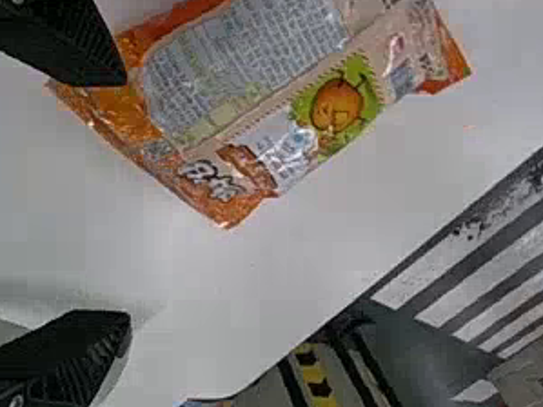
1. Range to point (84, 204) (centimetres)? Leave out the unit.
31
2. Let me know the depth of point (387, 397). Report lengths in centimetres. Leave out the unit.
236
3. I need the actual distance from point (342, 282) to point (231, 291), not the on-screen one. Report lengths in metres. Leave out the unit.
0.17
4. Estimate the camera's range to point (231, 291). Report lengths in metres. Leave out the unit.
0.46
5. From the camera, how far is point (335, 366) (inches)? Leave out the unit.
95
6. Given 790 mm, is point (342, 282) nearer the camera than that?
Yes.
